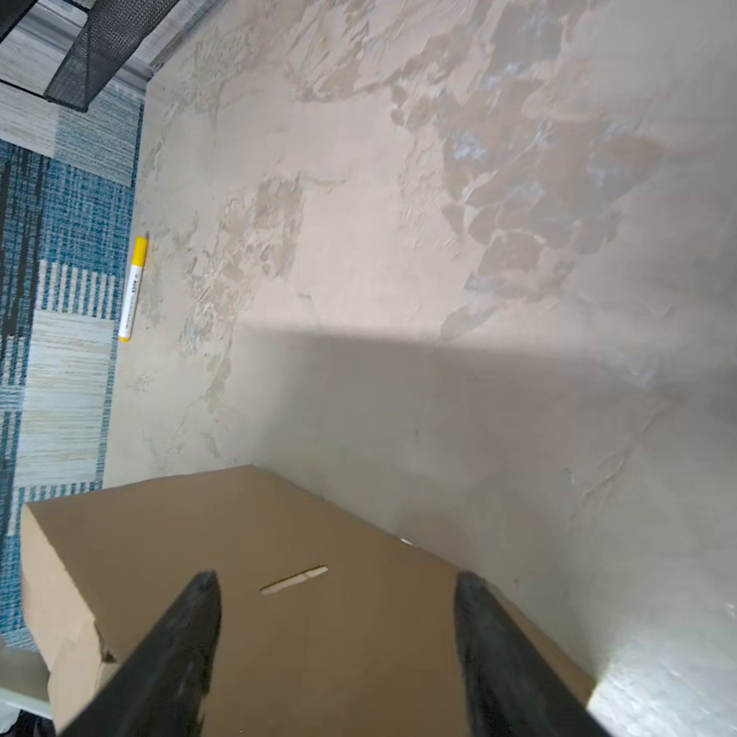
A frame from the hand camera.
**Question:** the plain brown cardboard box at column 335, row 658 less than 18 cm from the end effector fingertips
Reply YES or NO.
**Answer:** YES

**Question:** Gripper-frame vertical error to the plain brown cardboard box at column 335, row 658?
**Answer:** down: 6.8 cm

